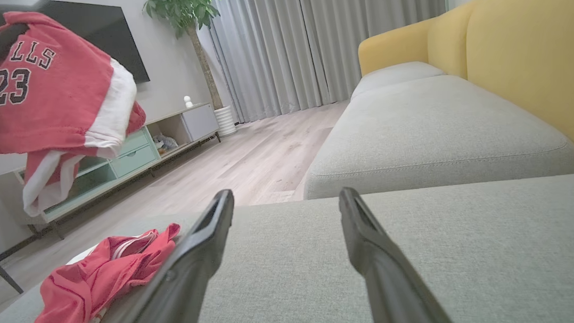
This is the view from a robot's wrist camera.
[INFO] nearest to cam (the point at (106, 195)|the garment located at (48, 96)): the garment located at (48, 96)
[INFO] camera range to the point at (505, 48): 0.83 m
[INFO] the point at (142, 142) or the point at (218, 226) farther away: the point at (142, 142)
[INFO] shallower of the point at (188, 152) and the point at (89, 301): the point at (89, 301)
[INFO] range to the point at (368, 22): 3.08 m
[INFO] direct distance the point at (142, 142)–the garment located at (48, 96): 2.22 m
